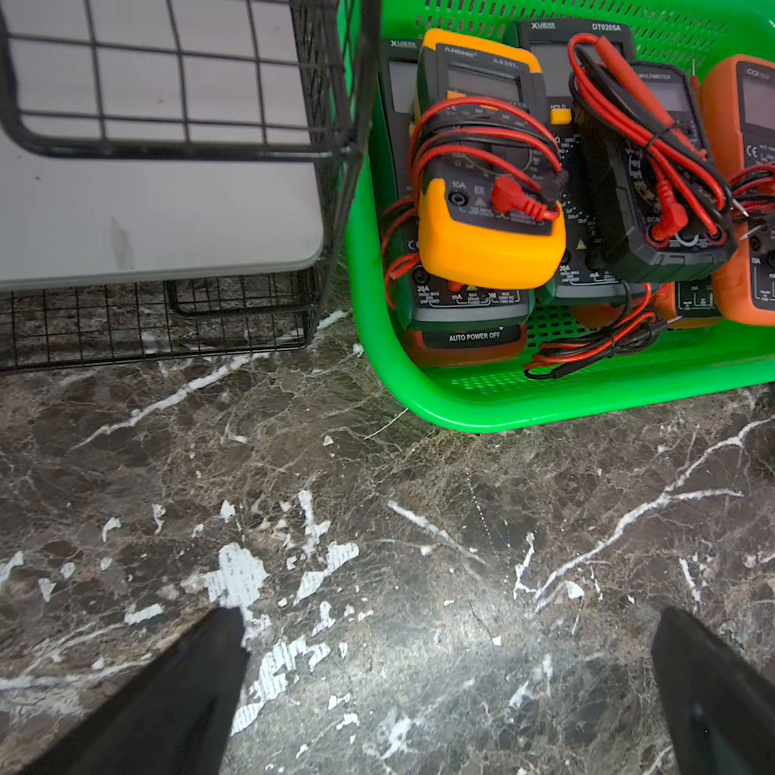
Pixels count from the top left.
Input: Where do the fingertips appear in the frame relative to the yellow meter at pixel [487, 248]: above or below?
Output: Below.
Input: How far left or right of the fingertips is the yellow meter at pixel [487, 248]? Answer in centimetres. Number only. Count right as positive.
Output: +1.7
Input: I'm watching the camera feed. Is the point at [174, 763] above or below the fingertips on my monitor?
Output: Below.
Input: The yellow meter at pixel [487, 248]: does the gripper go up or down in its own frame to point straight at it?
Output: up
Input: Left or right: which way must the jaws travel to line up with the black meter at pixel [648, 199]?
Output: right
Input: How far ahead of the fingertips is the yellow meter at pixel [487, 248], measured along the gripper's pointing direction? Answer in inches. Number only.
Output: 5.0
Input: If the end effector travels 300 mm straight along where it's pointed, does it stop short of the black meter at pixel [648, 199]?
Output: No.
